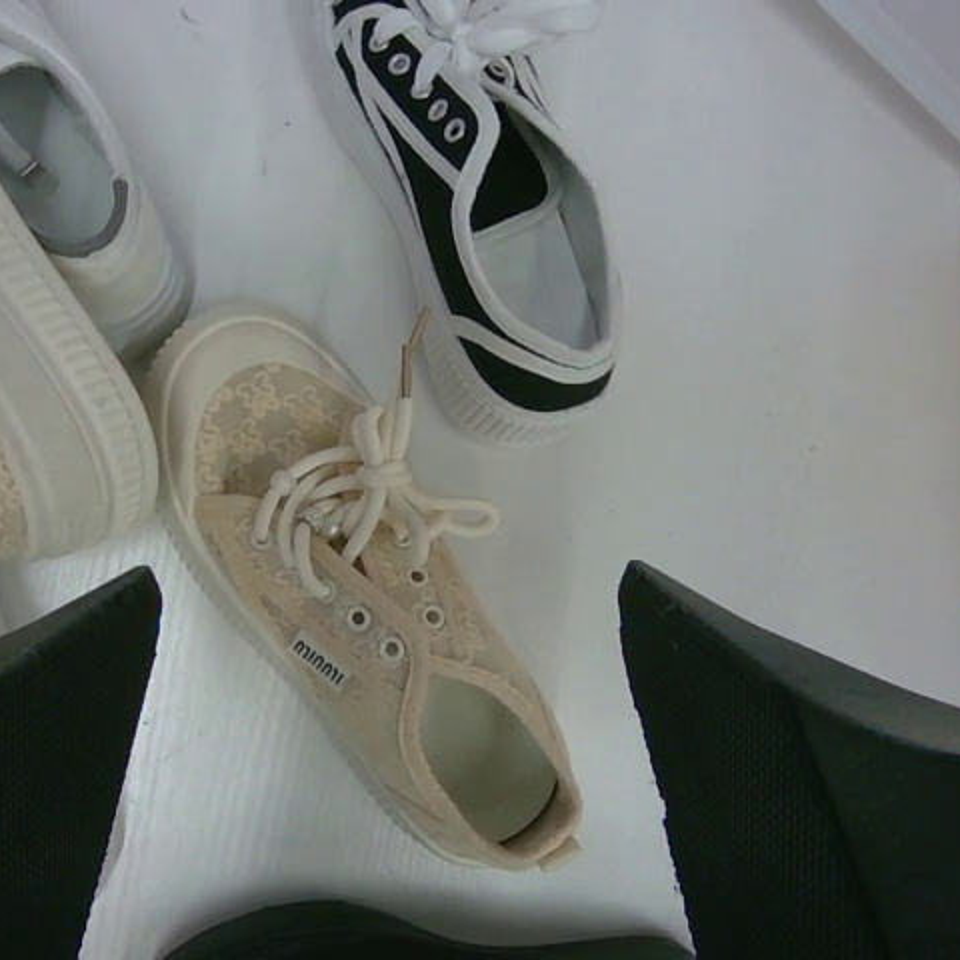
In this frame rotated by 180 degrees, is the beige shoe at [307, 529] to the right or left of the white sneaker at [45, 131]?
Left
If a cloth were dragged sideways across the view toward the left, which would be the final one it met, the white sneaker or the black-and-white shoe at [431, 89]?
The white sneaker
